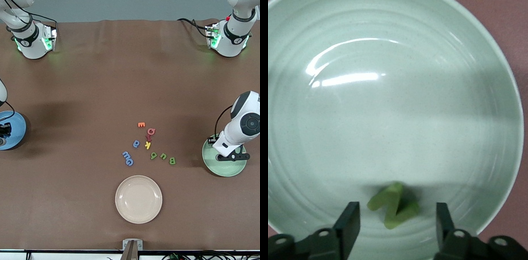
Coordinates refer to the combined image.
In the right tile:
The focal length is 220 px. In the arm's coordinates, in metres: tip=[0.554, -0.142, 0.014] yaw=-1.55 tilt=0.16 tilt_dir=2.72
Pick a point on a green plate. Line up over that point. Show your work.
Green plate: pixel (369, 112)
Going straight down, the gripper lands at: (398, 214)
Gap right in the image ≈ -0.019 m
Gap up in the image ≈ 0.079 m
Image right, in the arm's axes = (cos(yaw), sin(yaw)) = (cos(-1.55), sin(-1.55)) = (0.021, -1.000)
Image up, in the arm's axes = (-sin(yaw), cos(yaw)) = (1.000, 0.021)
Move = gap right × image right + gap up × image up = -0.019 × (0.021, -1.000) + 0.079 × (1.000, 0.021) = (0.079, 0.021) m
Goal = tip + move = (0.554, -0.142) + (0.079, 0.021) = (0.633, -0.121) m
Distance to move = √(0.079² + 0.021²) = 0.082 m
Lined up already (within 0.02 m)? 0.082 ≥ 0.02, so no
